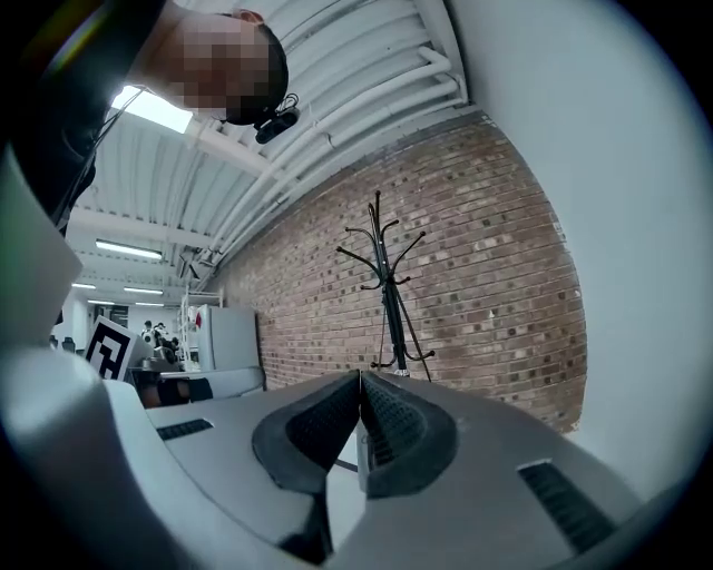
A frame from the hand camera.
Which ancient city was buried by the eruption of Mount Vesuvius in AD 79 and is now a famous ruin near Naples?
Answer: Pompeii was buried by the eruption of Mount Vesuvius in AD 79.
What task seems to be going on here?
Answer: No clear task is under way, though someone wearing a head-mounted device is leaning over near the gripper.
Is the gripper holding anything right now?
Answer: No, there is nothing visible between the gripper's fingers.
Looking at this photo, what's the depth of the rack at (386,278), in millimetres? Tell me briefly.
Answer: That's 617 millimetres.
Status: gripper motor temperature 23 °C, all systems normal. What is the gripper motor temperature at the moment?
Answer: The gripper motor temperature is 23 °C.
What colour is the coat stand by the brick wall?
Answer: Black
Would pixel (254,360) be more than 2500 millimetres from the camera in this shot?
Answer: No.
